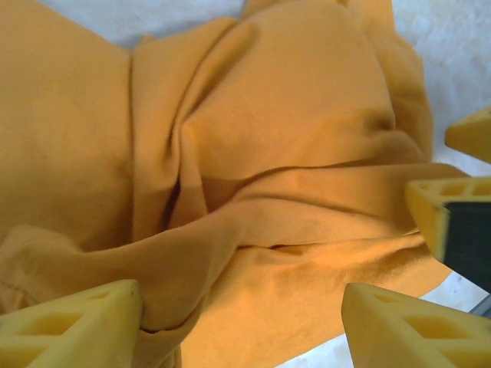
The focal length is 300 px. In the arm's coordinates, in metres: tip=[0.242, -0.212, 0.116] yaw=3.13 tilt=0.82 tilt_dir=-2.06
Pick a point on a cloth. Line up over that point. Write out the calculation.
Cloth: pixel (224, 164)
Spot straight below the gripper: (213, 290)
Gap right in the image ≈ 0.012 m
Gap up in the image ≈ 0.059 m
Image right, in the arm's axes = (cos(yaw), sin(yaw)) = (cos(3.13), sin(3.13)) = (-1.000, 0.012)
Image up, in the arm's axes = (-sin(yaw), cos(yaw)) = (-0.012, -1.000)
Move = gap right * image right + gap up * image up = 0.012 * (-1.000, 0.012) + 0.059 * (-0.012, -1.000) = (-0.013, -0.059) m
Target = tip + move = (0.242, -0.212) + (-0.013, -0.059) = (0.229, -0.271) m
Distance to move = sqrt((-0.013)^2 + (-0.059)^2) = 0.060 m
Lined up already (within 0.02 m)? 0.060 >= 0.02, so no
